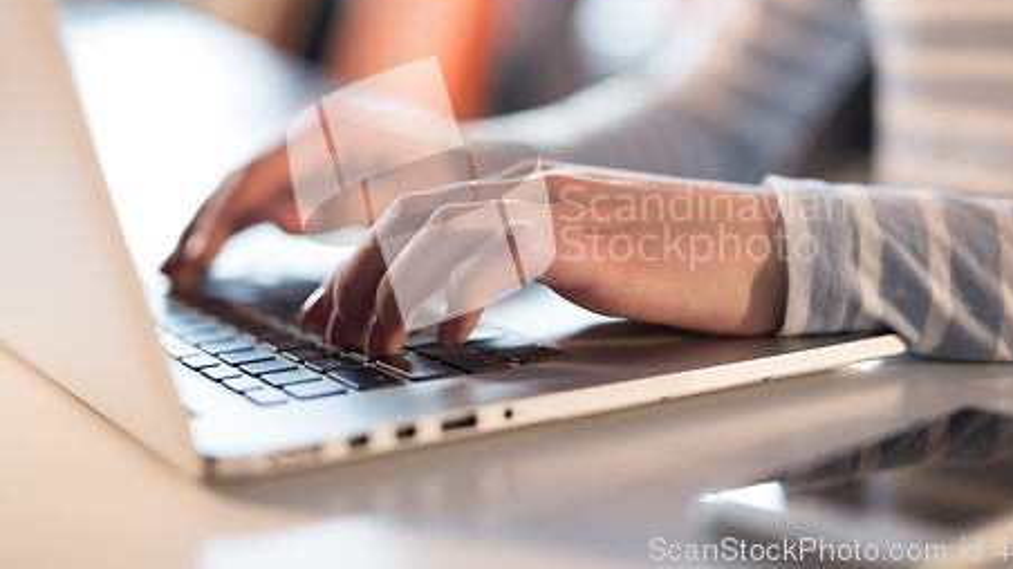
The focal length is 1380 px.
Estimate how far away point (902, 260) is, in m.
0.765
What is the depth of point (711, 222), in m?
0.774
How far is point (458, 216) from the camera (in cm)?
72.1
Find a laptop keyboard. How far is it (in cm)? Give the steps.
Location: (301, 357)
Edges: (162, 334), (561, 357)
Size in pixels = √((561 − 162)² + (357 − 334)²) = 400 px
True size ≈ 21.0 cm
Depth = focal length × true size / size in pixels = 1380 × 21.0 / 400 = 72.5 cm
